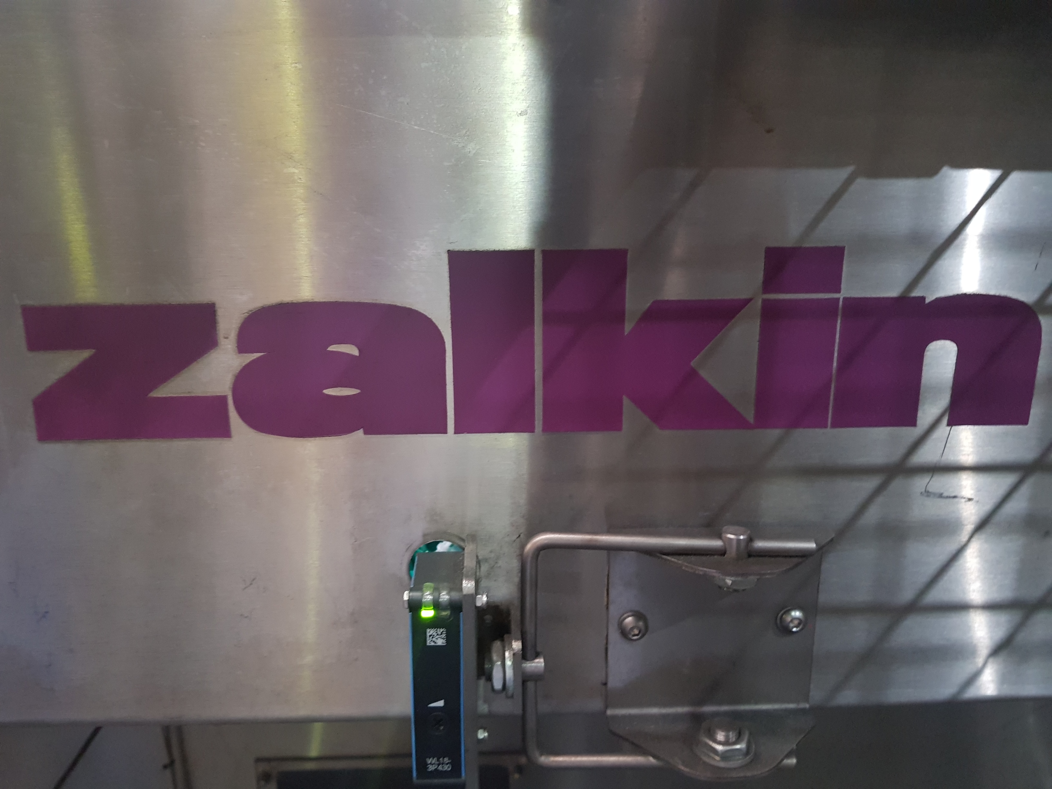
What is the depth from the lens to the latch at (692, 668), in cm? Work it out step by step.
Edges: (523, 650), (814, 650)
Physical size parallel to the image plane: about 9.8 cm
Size in pixels = 814 - 523 = 291 px
Focal length: about 790 px
Distance from the camera = focal length * physical size / size in pixels = 790 * 9.8 / 291 = 26.6 cm
